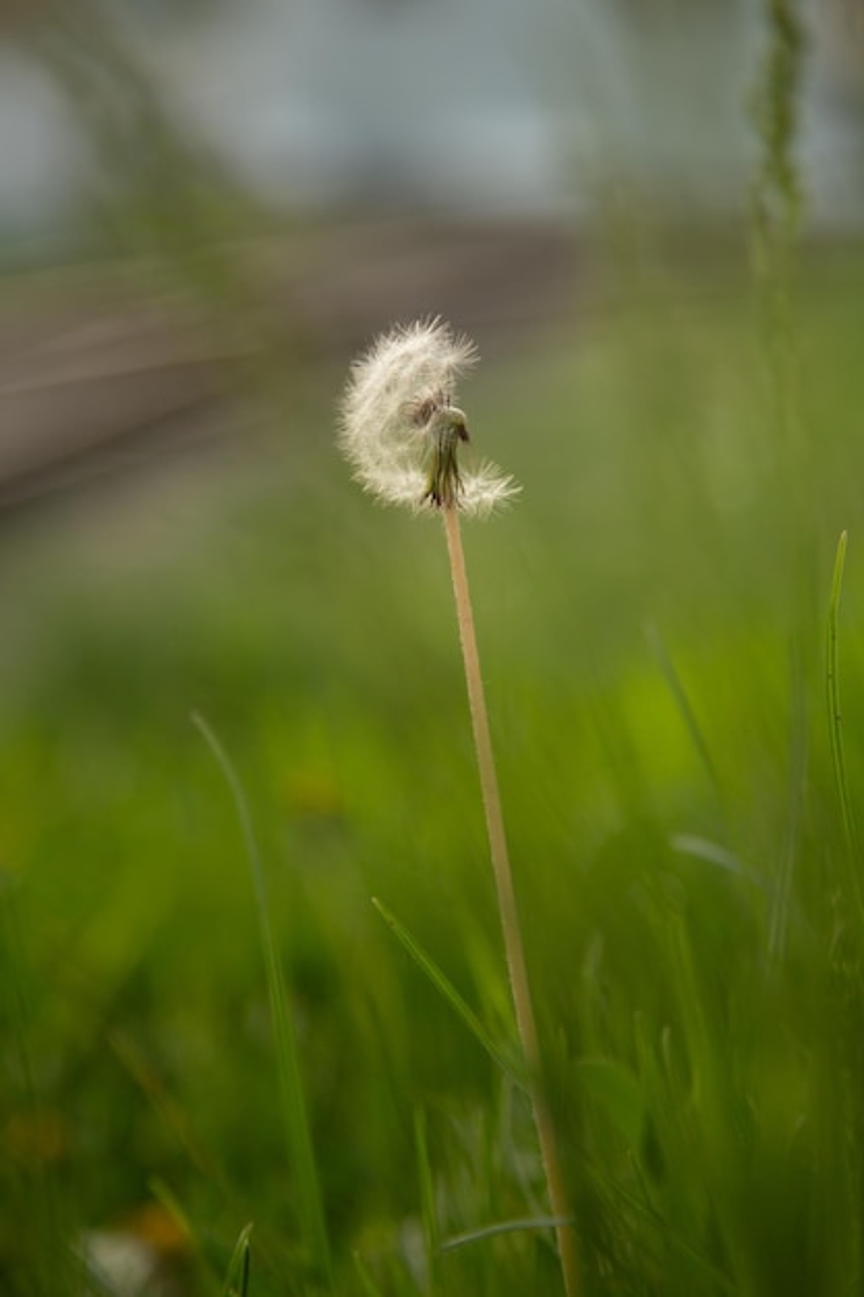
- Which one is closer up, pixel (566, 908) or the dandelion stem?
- Looks like the dandelion stem.
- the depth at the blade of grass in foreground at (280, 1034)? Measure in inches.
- Close to 19.5in.
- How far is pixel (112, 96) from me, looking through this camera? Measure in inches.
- Around 21.1in.
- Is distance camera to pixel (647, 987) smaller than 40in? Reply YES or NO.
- YES.
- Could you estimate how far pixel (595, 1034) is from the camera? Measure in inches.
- Approximately 21.5in.
